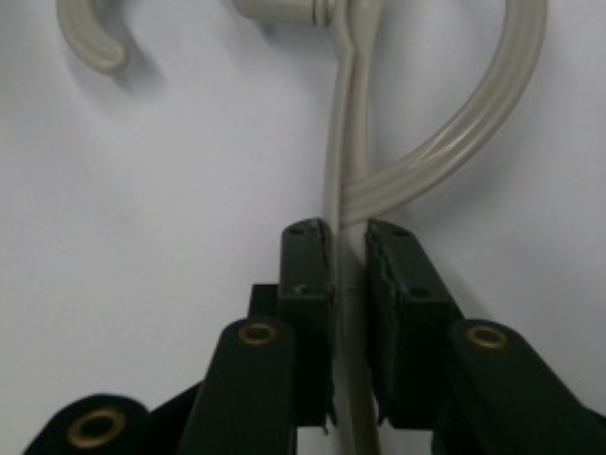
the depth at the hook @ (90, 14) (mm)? 132
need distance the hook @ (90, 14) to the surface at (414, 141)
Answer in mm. 98
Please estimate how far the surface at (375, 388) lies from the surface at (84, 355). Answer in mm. 80
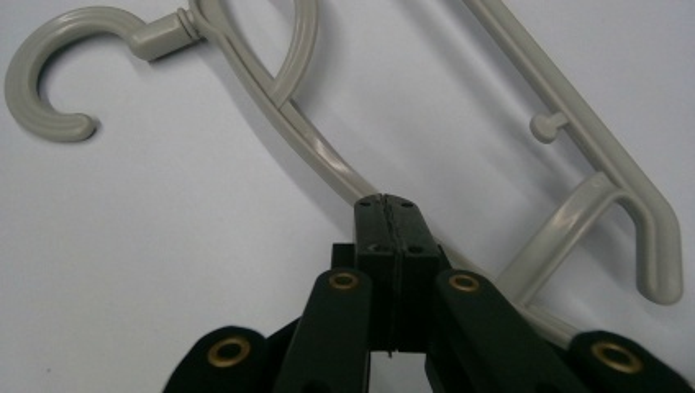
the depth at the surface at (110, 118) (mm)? 149
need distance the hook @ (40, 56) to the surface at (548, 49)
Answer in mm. 226
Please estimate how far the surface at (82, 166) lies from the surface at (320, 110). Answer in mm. 97
